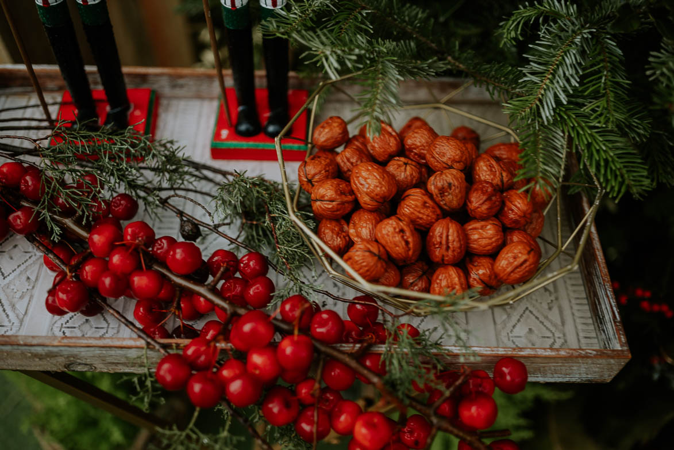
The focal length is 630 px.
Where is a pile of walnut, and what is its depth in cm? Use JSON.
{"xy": [424, 208], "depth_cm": 50.4}
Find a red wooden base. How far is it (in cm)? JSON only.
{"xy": [260, 141], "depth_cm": 63.2}
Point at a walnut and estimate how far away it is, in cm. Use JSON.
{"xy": [373, 185], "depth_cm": 50.0}
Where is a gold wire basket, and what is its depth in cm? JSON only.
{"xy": [414, 297], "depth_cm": 48.5}
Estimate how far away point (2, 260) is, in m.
0.563
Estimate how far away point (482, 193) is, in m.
0.504
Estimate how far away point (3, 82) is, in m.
0.671
